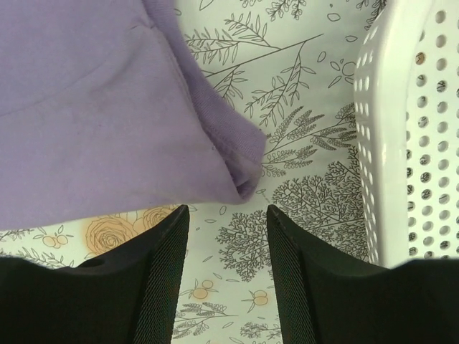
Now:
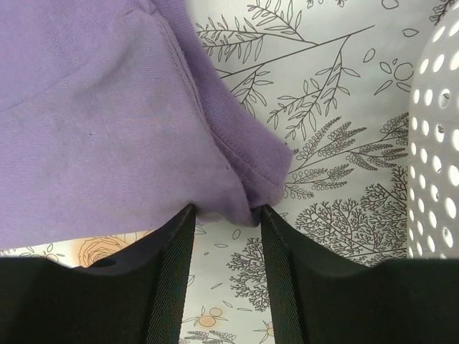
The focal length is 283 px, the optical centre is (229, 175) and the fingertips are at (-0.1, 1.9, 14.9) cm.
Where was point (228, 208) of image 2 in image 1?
[216, 188]
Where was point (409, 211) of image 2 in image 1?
[363, 184]
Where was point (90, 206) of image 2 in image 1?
[98, 187]
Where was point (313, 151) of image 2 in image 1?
[282, 135]
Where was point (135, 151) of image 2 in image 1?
[136, 139]
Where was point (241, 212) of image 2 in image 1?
[227, 191]
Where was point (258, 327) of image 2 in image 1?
[245, 296]
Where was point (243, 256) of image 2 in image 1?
[229, 230]
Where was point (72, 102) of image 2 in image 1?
[86, 98]
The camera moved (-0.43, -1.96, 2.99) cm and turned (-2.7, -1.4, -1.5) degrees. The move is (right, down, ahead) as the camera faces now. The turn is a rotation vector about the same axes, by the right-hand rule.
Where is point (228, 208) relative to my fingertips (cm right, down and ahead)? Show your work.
Match in image 1: (216, 188)
Lens distortion: small
With the camera's turn undone = (216, 188) rotated by (2.7, 1.4, 1.5) degrees = (223, 174)
Disparity in y = 174 − 208 = -34 px
Pixels from centre = 174 − 175 = -1 px
Depth = (focal length × move down − pixels from centre × move ahead) ÷ disparity = (283 × (-1.96) − (-1) × 2.99) ÷ (-34) = (-554.68 − (-2.99)) ÷ (-34) = -551.69 ÷ (-34) = 16.2 cm
Right of the camera = (x − centre x) × depth ÷ focal length = (228 − 229) × 16.2 ÷ 283 = -0.1 cm
Down from the camera = (y − centre y) × depth ÷ focal length = (208 − 175) × 16.2 ÷ 283 = 1.9 cm
From the fingertips = (right, down, depth) − fingertips = (-0.1, 1.9, 16.2) − (-0.1, 1.9, 14.9) = (0.0, 0.0, 1.3) cm
Would the fingertips close on that exact spot? maybe
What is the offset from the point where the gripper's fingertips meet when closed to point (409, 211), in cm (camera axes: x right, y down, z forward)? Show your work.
Match in image 1: (363, 184)
Lens distortion: small
With the camera's turn undone = (363, 184) rotated by (2.7, 1.4, 1.5) degrees = (371, 174)
Disparity in x = 371 − 409 = -38 px
Pixels from centre = 371 − 229 = 142 px
Depth = (focal length × move right − pixels from centre × move ahead) ÷ disparity = (283 × (-0.43) − 142 × 2.99) ÷ (-38) = (-121.69 − 424.58) ÷ (-38) = -546.27 ÷ (-38) = 14.4 cm
Right of the camera ≈ 9.3 cm
Down from the camera ≈ 1.9 cm
From the fingertips = (right, down, depth) − fingertips = (9.3, 1.9, 14.4) − (-0.1, 1.9, 14.9) = (9.4, 0.0, -0.5) cm
Would the fingertips close on that exact spot? no
